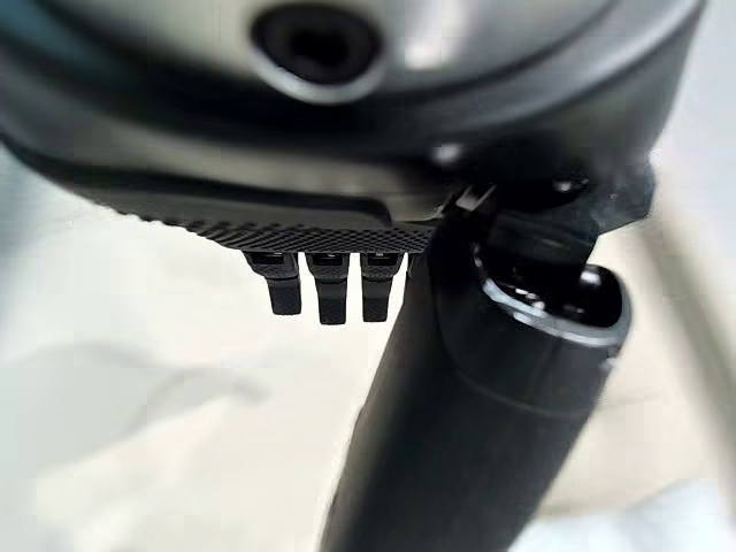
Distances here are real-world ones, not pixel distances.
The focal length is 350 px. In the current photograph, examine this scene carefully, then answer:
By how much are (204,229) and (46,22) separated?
41 mm

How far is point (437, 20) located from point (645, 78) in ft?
0.24

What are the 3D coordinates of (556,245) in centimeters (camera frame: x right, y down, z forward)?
(3.0, -0.8, 6.0)

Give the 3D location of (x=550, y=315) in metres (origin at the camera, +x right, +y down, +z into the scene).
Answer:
(0.027, 0.004, 0.057)

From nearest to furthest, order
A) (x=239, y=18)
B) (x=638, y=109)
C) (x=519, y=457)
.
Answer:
(x=239, y=18), (x=519, y=457), (x=638, y=109)

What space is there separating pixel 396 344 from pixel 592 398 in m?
0.04

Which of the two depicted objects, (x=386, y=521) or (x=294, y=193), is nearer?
(x=294, y=193)

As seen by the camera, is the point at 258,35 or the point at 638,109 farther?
the point at 638,109

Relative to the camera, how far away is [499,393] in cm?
6.0

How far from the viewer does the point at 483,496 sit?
0.07 m

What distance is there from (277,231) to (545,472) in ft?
0.25

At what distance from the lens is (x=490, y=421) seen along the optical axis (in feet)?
0.21

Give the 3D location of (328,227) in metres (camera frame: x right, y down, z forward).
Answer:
(-0.012, -0.013, 0.075)

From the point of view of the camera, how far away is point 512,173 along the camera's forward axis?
0.06 m

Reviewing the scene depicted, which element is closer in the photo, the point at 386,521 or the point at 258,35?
the point at 258,35

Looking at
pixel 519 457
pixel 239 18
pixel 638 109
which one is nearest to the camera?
pixel 239 18

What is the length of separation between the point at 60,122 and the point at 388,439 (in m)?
0.08

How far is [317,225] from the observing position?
74 mm

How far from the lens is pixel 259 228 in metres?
0.08

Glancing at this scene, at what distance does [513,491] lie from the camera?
0.07 metres

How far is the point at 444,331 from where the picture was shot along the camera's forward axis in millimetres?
62

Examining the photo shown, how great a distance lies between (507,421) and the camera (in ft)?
0.21

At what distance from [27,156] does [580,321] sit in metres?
0.10
